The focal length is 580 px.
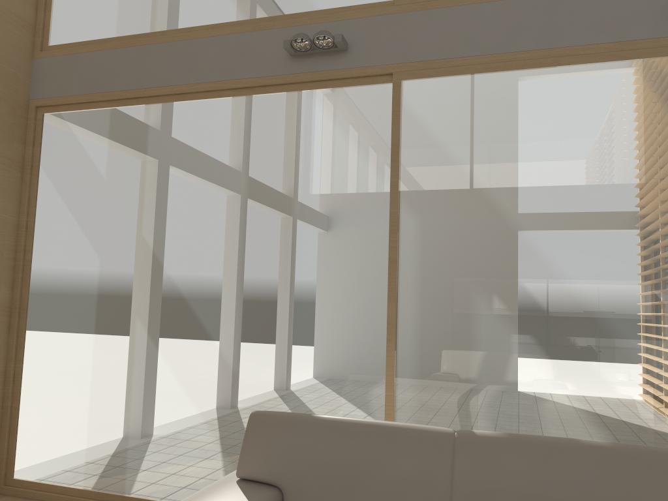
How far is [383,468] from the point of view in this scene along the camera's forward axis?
2231 mm

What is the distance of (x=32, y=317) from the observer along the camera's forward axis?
394 cm

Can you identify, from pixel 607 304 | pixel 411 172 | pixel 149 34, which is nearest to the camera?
pixel 607 304

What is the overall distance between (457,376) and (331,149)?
1.46 metres

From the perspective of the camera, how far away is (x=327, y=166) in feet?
11.1

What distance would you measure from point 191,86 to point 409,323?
2.04m

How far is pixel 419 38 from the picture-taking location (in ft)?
10.8

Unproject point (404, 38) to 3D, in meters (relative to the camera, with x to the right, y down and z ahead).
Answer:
(0.40, -1.21, 3.31)

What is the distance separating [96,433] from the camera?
369 centimetres

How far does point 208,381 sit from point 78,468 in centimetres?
109

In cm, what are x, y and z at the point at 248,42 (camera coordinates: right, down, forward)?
(-54, -130, 362)

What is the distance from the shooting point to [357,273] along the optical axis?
10.7 feet

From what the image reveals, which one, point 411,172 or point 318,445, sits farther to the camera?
point 411,172

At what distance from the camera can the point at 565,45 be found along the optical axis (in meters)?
3.03

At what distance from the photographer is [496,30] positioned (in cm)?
315

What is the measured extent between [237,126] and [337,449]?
6.98 feet

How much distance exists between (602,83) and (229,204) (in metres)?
2.18

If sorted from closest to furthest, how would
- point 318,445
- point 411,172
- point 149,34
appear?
point 318,445, point 411,172, point 149,34

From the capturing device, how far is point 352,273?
3.28 m

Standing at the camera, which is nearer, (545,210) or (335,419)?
(335,419)

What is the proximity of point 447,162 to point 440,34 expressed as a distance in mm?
732

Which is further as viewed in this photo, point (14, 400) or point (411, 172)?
point (14, 400)

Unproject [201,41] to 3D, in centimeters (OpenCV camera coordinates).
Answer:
(-85, -135, 372)
